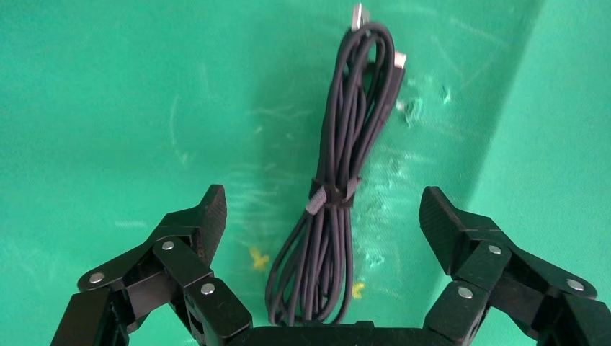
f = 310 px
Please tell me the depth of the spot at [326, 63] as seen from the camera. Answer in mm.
208 millimeters

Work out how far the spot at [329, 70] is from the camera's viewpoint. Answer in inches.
8.2 inches

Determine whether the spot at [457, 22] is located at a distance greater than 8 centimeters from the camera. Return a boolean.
True

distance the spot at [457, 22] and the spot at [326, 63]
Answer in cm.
9.0 centimeters

